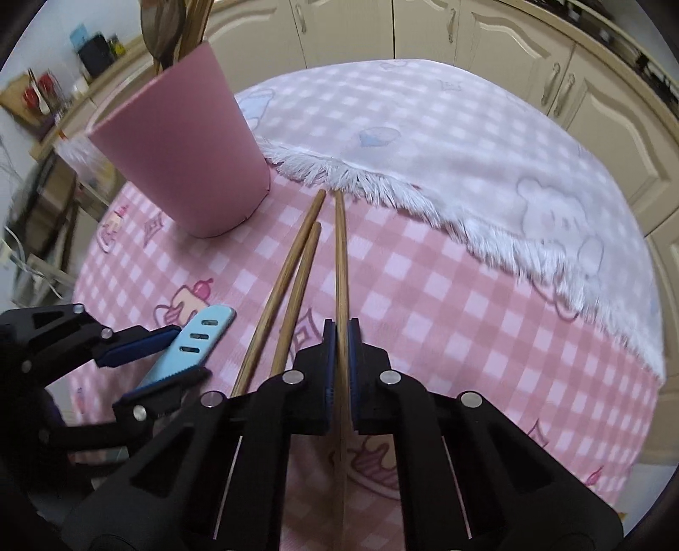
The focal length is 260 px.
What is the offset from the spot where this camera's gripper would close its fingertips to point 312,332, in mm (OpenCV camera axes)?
(-16, 0, 1)

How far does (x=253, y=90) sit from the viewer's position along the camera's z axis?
0.233 meters

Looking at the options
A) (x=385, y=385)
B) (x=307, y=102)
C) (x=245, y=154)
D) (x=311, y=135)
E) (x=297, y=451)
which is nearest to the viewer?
(x=385, y=385)

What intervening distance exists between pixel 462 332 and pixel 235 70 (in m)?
1.133

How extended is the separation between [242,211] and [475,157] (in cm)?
16.2

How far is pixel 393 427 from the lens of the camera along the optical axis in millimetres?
67

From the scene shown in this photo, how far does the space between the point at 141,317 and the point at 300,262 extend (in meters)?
0.128

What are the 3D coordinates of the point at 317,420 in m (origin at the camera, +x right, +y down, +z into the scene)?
(-0.007, 0.047, 0.066)

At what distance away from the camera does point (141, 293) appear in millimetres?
153

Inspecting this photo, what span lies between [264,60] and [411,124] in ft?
3.258

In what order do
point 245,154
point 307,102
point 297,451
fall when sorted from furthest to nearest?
point 307,102, point 245,154, point 297,451

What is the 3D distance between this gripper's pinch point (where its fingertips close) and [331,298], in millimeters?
19

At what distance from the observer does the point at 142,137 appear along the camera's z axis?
80 millimetres

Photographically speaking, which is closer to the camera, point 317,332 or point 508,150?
point 317,332

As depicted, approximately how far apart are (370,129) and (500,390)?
0.189 meters

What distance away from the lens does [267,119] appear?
0.202 meters

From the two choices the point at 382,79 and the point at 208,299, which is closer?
the point at 208,299

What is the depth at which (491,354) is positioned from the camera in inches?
4.44

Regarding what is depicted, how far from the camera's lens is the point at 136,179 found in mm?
102

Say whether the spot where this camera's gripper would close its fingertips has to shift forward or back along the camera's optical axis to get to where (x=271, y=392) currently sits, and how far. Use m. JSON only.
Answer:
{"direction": "back", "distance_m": 0.057}

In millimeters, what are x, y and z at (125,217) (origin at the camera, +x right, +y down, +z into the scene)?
(-211, -42, 189)

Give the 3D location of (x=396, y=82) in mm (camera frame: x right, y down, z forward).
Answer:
(52, -169, 203)

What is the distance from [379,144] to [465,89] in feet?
0.416

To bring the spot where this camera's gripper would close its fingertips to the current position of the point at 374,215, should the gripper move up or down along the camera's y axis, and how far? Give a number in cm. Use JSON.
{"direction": "up", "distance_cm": 6.3}

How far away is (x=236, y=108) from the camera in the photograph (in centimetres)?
12.1

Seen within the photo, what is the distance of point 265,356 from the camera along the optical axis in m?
0.128
